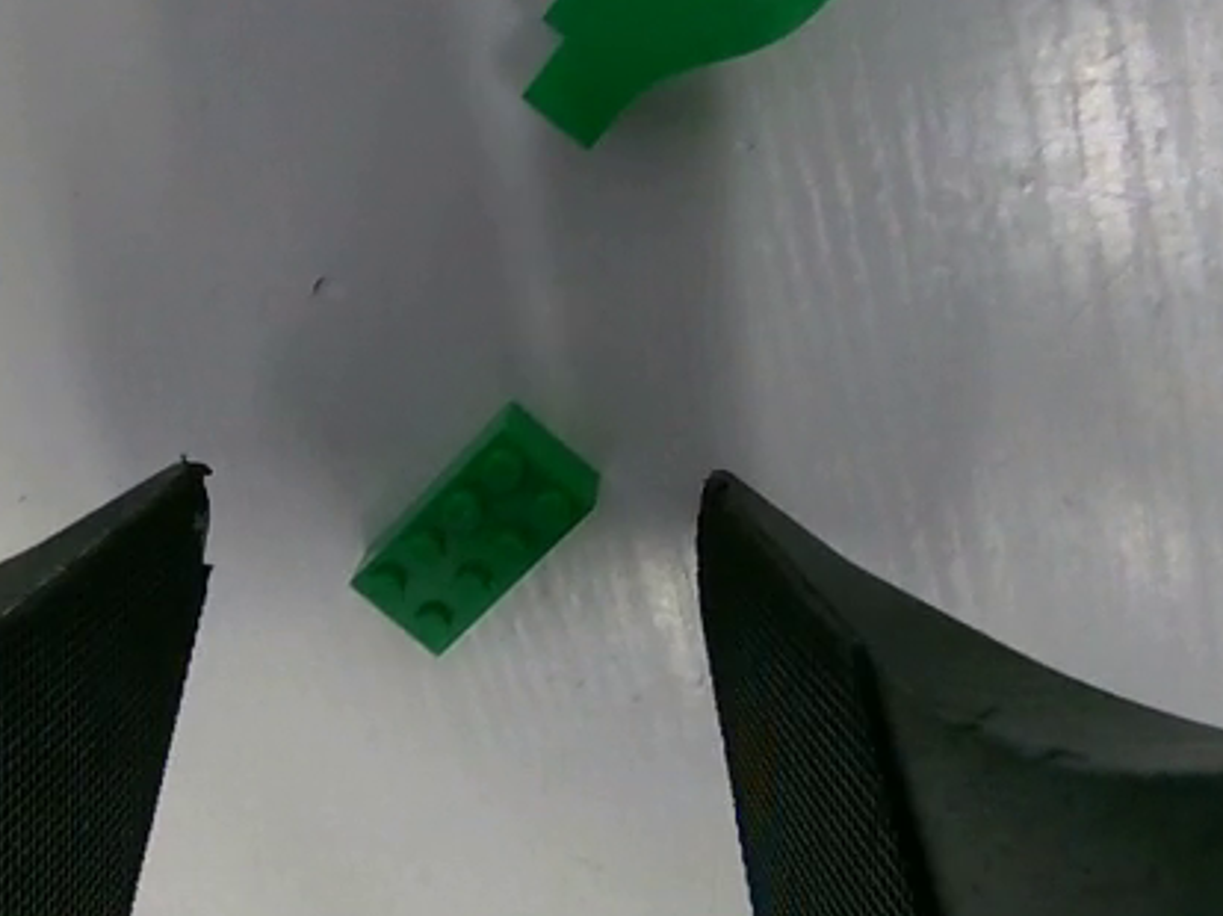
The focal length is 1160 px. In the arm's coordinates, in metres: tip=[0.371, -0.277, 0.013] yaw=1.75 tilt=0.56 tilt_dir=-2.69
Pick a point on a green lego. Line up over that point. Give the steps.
Green lego: pixel (509, 500)
Spot straight below the gripper: (449, 490)
Error right in the image: about 0.008 m
Error up in the image: about -0.001 m
Image right, in the arm's axes = (cos(yaw), sin(yaw)) = (cos(1.75), sin(1.75)) = (-0.178, 0.984)
Image up, in the arm's axes = (-sin(yaw), cos(yaw)) = (-0.984, -0.178)
Move = error right * image right + error up * image up = 0.008 * (-0.178, 0.984) + (-0.001) * (-0.984, -0.178) = (0.000, 0.008) m
Target = tip + move = (0.371, -0.277) + (0.000, 0.008) = (0.371, -0.269) m
Length of the move = sqrt(0.000^2 + 0.008^2) = 0.008 m
Lined up before moving (within 0.02 m)? 0.008 < 0.02, so yes
